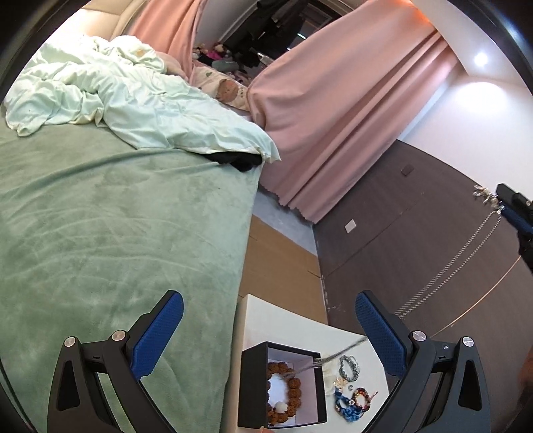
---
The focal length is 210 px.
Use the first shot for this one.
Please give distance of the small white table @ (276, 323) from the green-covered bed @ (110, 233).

30.7 centimetres

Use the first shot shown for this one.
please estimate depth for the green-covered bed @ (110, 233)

23.3 centimetres

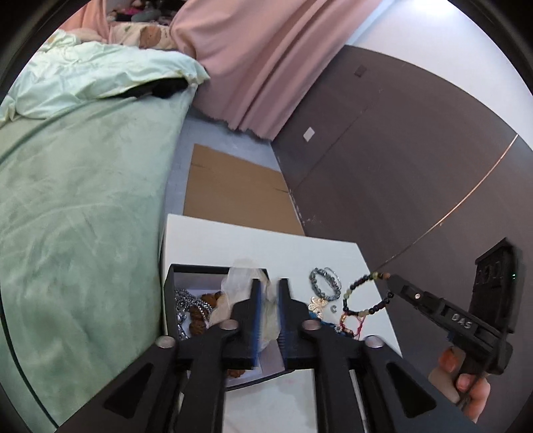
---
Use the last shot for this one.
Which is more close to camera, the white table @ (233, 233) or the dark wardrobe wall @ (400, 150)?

The white table

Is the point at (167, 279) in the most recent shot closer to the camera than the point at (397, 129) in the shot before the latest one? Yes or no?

Yes

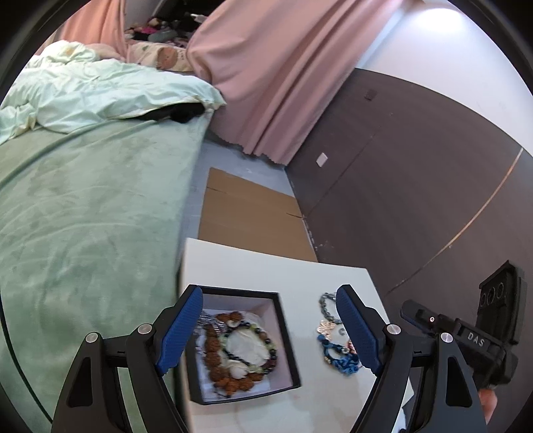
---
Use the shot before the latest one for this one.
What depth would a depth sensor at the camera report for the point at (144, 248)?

21.7 centimetres

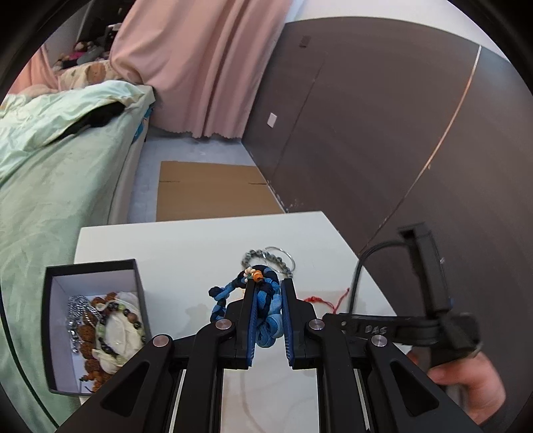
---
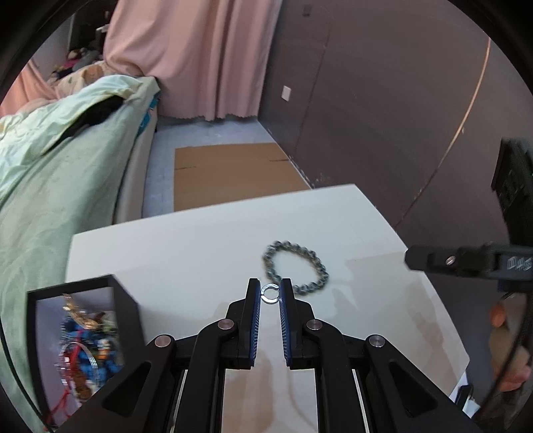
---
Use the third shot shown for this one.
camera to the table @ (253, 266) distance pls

31.9 centimetres

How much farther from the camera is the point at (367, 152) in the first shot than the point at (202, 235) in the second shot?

115.0 centimetres

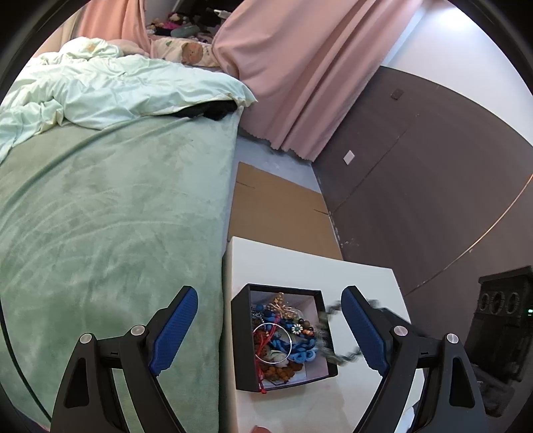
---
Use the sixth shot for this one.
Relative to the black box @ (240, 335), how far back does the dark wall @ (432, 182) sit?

49.1 centimetres

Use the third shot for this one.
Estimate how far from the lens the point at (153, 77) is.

55.5 centimetres

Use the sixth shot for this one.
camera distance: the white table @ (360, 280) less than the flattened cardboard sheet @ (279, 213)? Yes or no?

Yes

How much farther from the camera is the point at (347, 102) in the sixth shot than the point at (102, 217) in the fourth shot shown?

96.2 centimetres

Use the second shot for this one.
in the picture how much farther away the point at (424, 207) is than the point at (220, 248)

33.6 centimetres

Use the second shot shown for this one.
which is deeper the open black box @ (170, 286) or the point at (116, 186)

The point at (116, 186)

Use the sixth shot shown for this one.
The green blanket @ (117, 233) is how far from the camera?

22.2 centimetres

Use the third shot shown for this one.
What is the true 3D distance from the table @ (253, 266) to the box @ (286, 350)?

15.1 centimetres

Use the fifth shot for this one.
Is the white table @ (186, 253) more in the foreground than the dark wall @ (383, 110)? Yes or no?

Yes

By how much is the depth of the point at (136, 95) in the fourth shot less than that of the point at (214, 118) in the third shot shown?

80.7 centimetres

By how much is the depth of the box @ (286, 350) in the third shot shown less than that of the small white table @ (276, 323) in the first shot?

14.0 centimetres

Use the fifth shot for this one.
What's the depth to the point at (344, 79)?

63.2 centimetres

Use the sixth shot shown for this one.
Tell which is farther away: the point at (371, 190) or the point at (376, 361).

The point at (371, 190)

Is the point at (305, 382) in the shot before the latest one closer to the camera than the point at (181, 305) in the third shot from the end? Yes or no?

Yes

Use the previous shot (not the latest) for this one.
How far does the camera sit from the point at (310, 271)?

20.9 centimetres

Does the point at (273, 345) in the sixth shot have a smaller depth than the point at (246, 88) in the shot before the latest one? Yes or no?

Yes

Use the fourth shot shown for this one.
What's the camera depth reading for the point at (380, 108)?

56.9 centimetres

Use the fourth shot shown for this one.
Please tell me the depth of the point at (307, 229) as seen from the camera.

36.0 centimetres

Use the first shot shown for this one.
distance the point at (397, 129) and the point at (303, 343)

171.4 centimetres

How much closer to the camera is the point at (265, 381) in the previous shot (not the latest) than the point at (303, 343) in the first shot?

20.2 centimetres

